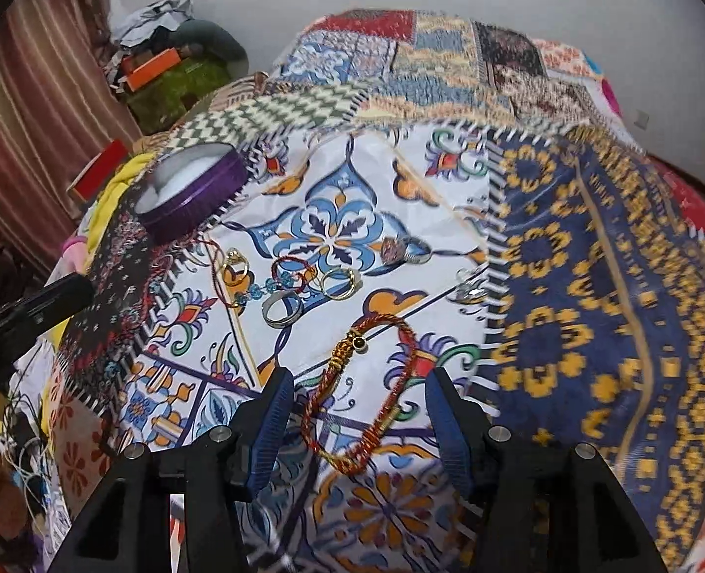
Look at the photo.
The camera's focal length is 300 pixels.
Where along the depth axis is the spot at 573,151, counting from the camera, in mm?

Approximately 164 millimetres

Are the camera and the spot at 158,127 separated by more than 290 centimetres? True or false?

False

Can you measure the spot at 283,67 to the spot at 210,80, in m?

Approximately 1.220 metres

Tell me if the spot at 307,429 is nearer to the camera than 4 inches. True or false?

False

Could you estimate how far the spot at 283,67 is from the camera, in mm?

Approximately 466 millimetres

